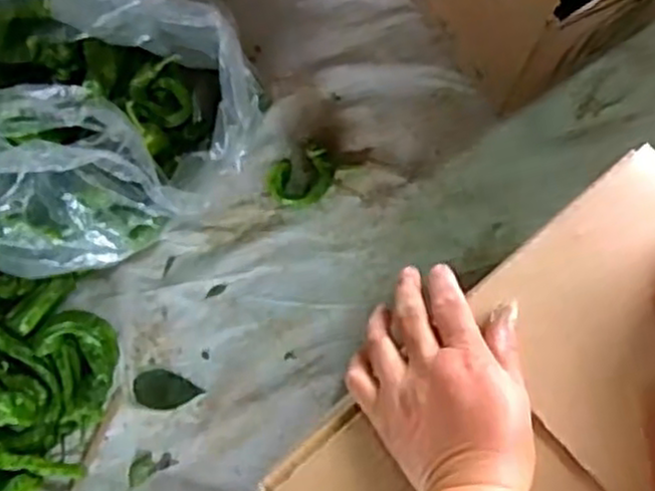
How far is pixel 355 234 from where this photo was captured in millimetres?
1061

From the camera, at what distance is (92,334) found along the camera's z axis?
100.7 centimetres

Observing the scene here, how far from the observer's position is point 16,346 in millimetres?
1012

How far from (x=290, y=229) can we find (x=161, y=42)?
0.294m

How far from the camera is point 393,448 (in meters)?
0.459

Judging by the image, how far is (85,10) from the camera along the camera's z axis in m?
0.934

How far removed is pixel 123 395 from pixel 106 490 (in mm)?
135

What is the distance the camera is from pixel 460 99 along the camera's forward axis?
1.031 metres

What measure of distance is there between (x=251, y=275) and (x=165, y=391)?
0.198 metres

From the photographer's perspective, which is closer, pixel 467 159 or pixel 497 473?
pixel 497 473

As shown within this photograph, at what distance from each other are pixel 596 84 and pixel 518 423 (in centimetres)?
70.4

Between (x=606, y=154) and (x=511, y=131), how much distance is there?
132 mm

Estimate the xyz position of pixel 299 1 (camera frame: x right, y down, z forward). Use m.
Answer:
(-0.039, -0.343, 1.086)

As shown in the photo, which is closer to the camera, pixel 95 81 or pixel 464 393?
pixel 464 393

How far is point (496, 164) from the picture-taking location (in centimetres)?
104.3

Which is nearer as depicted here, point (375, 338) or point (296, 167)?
point (375, 338)

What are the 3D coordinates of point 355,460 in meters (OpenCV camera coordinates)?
(0.017, 0.134, 0.475)

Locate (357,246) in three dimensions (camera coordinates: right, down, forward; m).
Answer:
(0.041, 0.002, 1.045)

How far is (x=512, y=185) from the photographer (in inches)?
41.21

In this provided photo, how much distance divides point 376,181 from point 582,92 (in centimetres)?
29.7

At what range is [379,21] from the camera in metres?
1.050

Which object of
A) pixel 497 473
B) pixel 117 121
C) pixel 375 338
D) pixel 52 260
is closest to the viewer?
pixel 497 473

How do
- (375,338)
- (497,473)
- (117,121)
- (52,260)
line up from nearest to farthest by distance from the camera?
1. (497,473)
2. (375,338)
3. (117,121)
4. (52,260)
